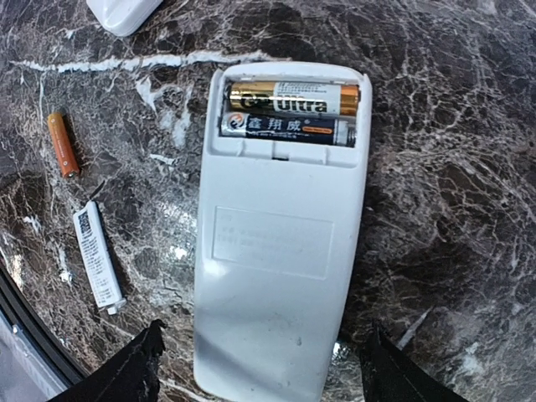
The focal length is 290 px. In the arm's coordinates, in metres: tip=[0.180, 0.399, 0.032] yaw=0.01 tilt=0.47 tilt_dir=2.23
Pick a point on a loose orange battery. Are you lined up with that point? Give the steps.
Loose orange battery: pixel (63, 144)
Spot straight below the gripper: (261, 346)
Offset right in the image ≈ -0.120 m
Offset up in the image ≈ 0.081 m
Image right, in the arm's axes = (cos(yaw), sin(yaw)) = (cos(0.01), sin(0.01)) = (1.000, 0.010)
Image up, in the arm's axes = (-sin(yaw), cos(yaw)) = (-0.010, 1.000)
Move = offset right × image right + offset up × image up = -0.120 × (1.000, 0.010) + 0.081 × (-0.010, 1.000) = (-0.121, 0.080) m
New position = tip + move = (0.180, 0.399) + (-0.121, 0.080) = (0.059, 0.479) m
Distance to move = √((-0.121)² + 0.080²) = 0.145 m
Lined up (within 0.02 m)? 0.145 ≥ 0.02, so no
